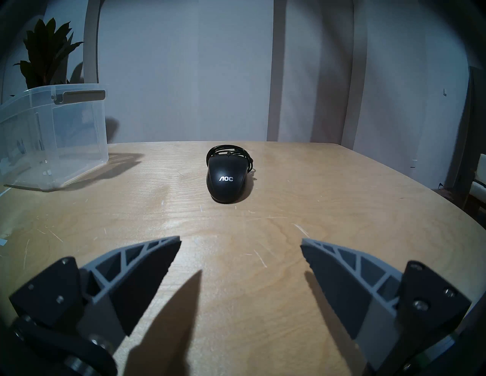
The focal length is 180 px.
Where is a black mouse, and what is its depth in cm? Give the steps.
Location: (230, 163)
Edge pixels: (207, 174), (248, 173)
Size in the image = √((248 - 207)² + (174 - 173)²) = 41 px
True size ≈ 5.5 cm
Depth = focal length · true size / size in the image = 180 · 5.5 / 41 = 24.1 cm
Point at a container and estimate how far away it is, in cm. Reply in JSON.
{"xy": [63, 153], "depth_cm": 25.4}
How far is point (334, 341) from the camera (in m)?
0.090
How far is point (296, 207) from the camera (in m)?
0.228
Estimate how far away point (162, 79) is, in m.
1.285
